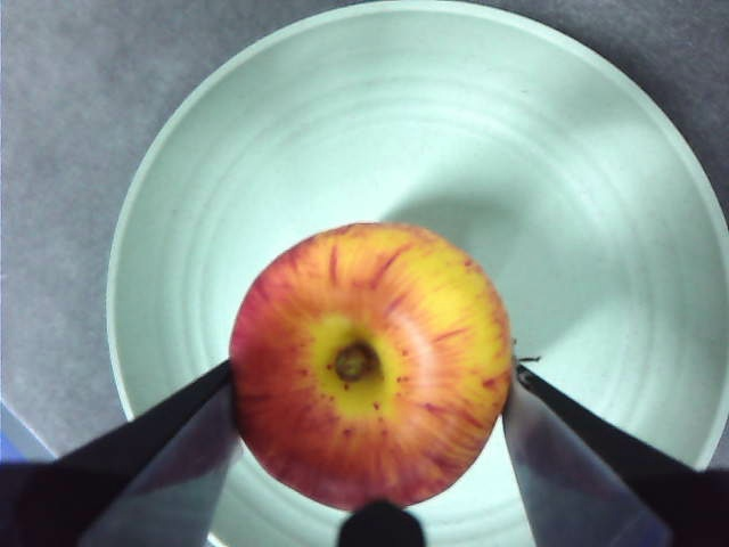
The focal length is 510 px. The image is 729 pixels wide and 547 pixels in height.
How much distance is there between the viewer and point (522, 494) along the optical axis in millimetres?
114

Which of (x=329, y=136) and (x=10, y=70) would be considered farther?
(x=10, y=70)

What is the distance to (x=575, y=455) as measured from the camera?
9.1 centimetres

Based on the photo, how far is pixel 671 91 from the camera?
161mm

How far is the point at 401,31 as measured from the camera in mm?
155

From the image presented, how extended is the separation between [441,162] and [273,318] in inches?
3.41

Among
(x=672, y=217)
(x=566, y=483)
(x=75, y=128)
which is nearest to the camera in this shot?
(x=566, y=483)

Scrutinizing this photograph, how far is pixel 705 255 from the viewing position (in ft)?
0.487

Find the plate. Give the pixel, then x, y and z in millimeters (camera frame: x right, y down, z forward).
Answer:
(594,205), at (69, -21, 162)

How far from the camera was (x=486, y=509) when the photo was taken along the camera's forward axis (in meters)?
0.179

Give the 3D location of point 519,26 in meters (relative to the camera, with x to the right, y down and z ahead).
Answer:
(0.041, -0.069, 0.145)

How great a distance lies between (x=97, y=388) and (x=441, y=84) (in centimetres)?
17.8

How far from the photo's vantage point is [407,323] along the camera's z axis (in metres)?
0.109

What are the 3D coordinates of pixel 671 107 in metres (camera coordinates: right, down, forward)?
(0.093, -0.051, 0.161)

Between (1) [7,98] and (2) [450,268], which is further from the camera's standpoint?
(1) [7,98]

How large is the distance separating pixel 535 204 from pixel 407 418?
91mm

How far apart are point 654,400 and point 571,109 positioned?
0.304ft

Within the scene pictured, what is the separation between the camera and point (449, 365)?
0.107 m

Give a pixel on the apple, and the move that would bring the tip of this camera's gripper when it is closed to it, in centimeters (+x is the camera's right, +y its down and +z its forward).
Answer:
(371, 365), offset (0.0, -0.5, -2.0)
